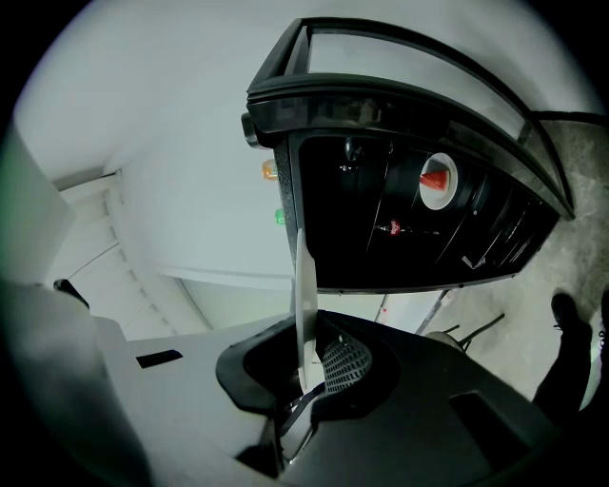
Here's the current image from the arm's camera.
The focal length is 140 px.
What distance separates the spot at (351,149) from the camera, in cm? approximately 17.7cm
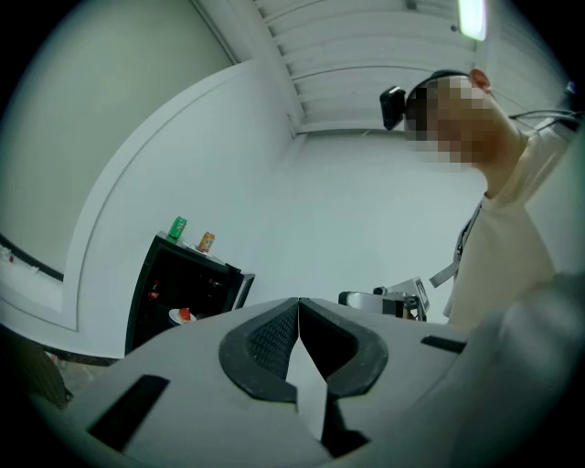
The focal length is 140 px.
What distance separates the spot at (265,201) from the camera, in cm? approximately 124.9cm
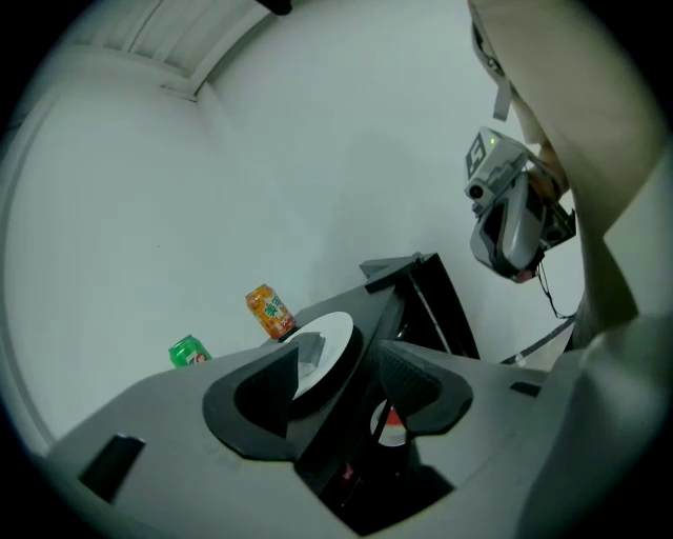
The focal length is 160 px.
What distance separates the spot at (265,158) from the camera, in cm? approximately 60.1cm
